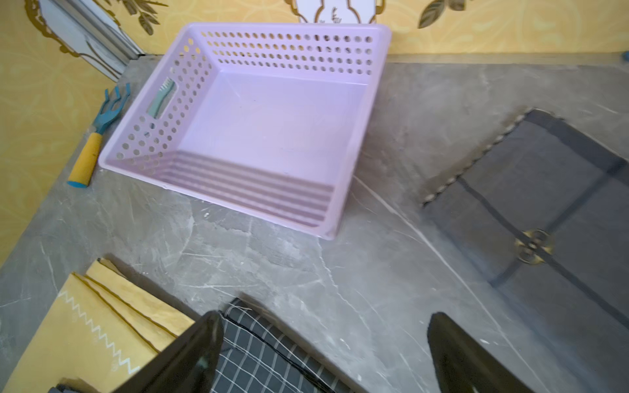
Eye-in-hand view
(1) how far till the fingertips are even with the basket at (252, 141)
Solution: Roughly 11.7 inches
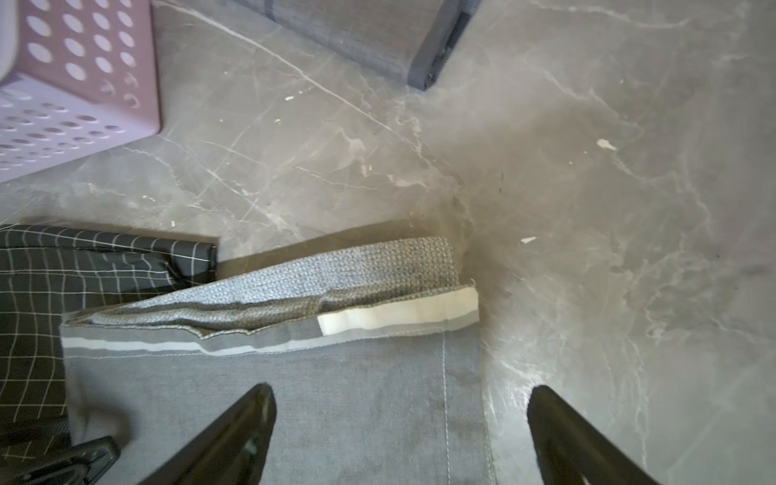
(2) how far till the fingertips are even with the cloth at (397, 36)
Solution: Roughly 6.0 inches
